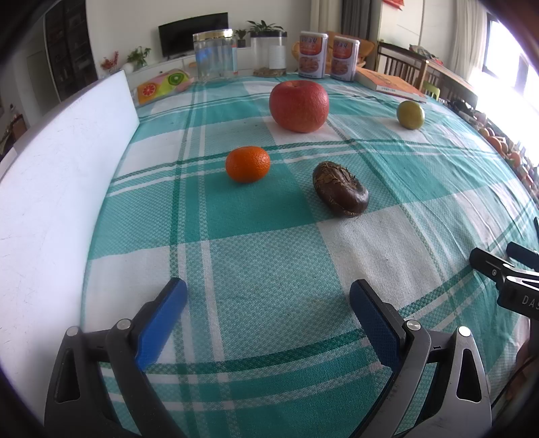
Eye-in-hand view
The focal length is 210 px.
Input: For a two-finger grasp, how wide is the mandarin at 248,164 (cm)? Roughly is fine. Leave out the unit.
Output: 3
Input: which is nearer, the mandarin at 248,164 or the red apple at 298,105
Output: mandarin
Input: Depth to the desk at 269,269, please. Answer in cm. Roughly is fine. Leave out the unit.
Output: 12
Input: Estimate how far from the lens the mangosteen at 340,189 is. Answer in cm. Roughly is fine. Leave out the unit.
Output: 13
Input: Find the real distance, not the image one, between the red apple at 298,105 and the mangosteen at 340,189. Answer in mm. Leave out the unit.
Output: 109
